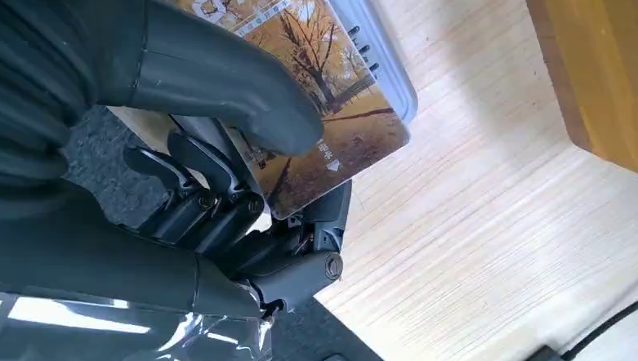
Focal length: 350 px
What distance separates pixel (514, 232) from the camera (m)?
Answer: 0.247 m
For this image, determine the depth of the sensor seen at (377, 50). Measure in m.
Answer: 0.165 m
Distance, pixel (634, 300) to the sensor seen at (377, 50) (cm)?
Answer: 35.3 cm
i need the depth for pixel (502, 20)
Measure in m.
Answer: 0.178 m
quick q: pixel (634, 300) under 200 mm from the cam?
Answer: no
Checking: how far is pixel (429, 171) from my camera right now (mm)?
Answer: 207 mm
